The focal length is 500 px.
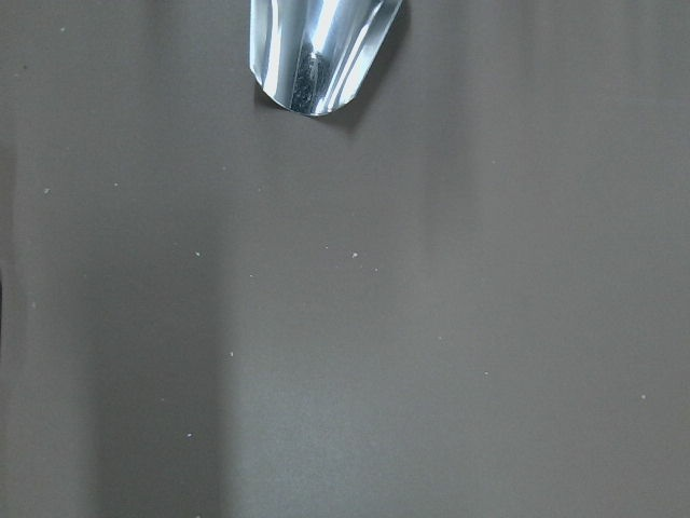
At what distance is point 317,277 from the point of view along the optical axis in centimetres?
33.2

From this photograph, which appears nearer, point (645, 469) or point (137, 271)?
point (137, 271)

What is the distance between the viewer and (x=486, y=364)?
34.1cm

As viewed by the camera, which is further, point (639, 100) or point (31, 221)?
point (639, 100)

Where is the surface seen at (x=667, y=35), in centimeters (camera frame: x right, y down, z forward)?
(22.3, -15.4, 34.4)

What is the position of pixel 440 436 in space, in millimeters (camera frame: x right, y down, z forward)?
(64, 122, 340)

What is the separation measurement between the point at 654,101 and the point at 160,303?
363 millimetres

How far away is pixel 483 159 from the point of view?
33.7 centimetres

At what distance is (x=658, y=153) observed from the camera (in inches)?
13.58

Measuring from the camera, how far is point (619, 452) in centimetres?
34.8

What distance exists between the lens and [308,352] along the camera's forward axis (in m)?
0.332

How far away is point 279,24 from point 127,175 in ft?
0.444

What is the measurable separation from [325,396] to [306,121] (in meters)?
0.183

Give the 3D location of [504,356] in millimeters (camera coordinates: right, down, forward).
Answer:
(108, 68, 341)

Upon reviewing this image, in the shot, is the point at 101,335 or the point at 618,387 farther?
the point at 618,387

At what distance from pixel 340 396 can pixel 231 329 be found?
8.5cm

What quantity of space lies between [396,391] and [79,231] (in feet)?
0.762

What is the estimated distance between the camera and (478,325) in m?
0.340

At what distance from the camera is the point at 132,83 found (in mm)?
320

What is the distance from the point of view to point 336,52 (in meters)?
0.307

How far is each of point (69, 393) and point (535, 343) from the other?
0.311 meters
